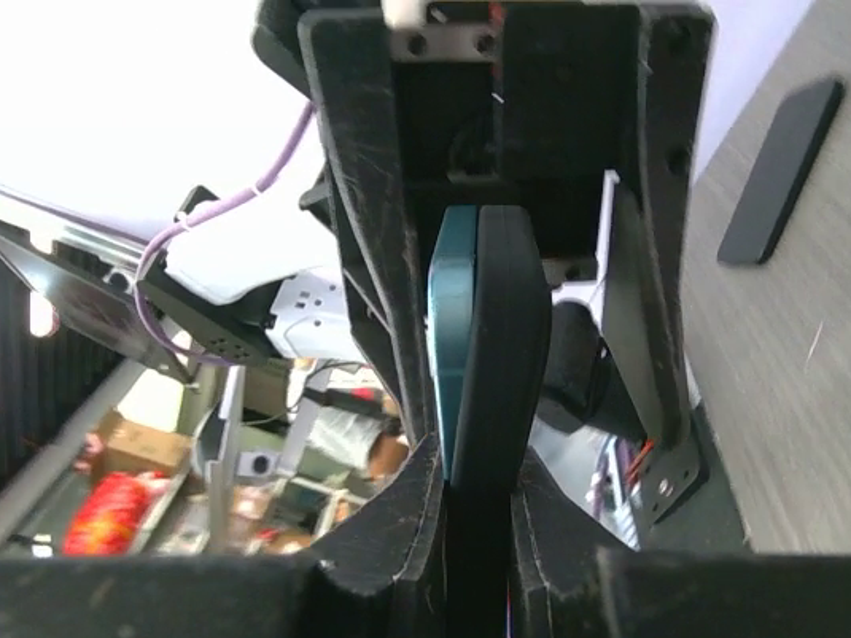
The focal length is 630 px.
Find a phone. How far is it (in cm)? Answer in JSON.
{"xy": [800, 123], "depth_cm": 46.9}
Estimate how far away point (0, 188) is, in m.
0.76
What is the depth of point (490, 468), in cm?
11.2
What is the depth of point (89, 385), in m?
4.24
